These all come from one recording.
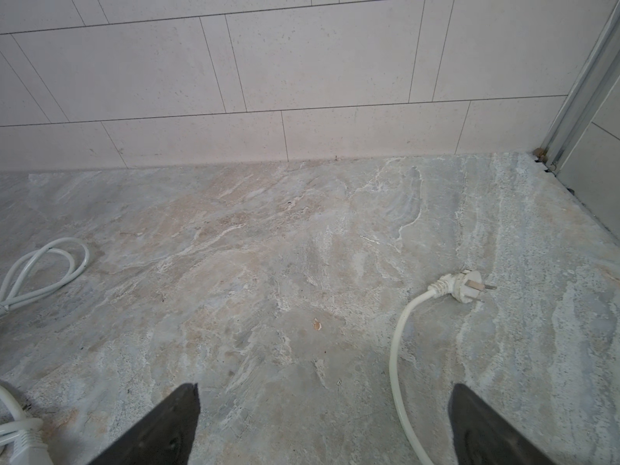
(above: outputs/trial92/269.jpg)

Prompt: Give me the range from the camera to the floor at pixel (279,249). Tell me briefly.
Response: About 32.9 cm from the camera.

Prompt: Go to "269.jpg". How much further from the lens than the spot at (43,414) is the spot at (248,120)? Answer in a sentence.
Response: Depth difference is 26.1 cm.

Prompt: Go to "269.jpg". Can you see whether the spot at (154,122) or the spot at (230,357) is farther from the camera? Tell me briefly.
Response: Farther: the spot at (154,122)

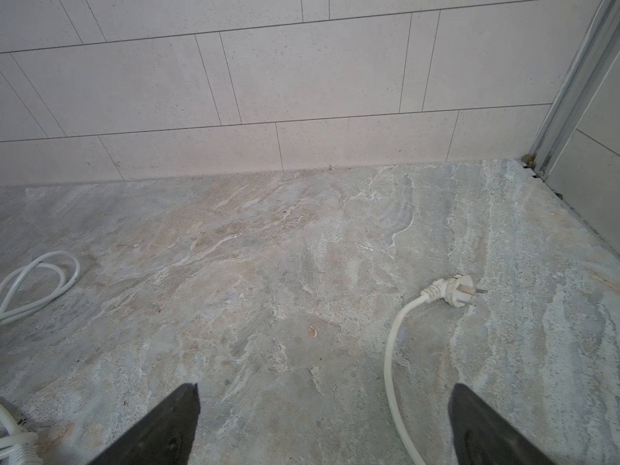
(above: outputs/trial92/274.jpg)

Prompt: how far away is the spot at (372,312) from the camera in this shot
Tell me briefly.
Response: 26.5 cm from the camera.

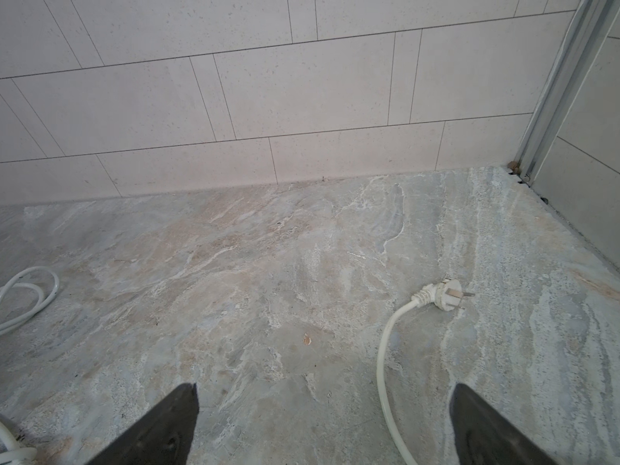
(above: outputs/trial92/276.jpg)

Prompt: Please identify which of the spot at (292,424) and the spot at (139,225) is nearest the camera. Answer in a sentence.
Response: Pretty sure it's the spot at (292,424).

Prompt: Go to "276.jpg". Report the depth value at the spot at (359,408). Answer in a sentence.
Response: Its depth is about 21.0 cm.

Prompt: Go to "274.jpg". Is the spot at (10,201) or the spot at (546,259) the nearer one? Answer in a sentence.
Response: The nearer one is the spot at (546,259).

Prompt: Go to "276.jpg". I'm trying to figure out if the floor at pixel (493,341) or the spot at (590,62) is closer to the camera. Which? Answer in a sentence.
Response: The floor at pixel (493,341) is closer to the camera.

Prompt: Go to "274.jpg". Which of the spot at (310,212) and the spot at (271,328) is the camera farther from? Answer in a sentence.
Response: I'd go with the spot at (310,212).

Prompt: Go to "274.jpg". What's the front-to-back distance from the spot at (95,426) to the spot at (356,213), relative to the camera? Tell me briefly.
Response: by 16.9 cm

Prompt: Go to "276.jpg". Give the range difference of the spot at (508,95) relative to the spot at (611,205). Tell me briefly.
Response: Roughly 8.4 cm farther from the camera.

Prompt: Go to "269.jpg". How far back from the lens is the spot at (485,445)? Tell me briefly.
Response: Maybe 6.7 cm.

